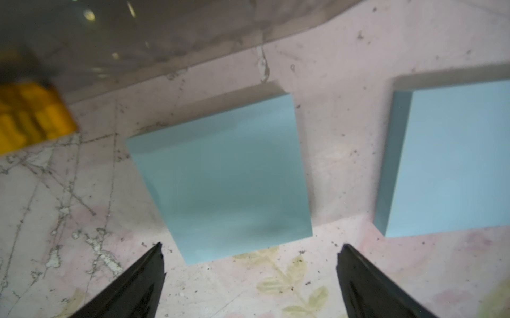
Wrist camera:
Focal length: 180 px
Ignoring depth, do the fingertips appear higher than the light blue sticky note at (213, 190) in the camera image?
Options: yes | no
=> no
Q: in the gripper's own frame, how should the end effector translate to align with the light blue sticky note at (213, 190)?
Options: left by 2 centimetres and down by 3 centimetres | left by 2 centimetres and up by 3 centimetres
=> left by 2 centimetres and up by 3 centimetres
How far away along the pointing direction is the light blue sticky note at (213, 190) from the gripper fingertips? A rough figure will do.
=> 1 centimetre
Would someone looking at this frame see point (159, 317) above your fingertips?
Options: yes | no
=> no
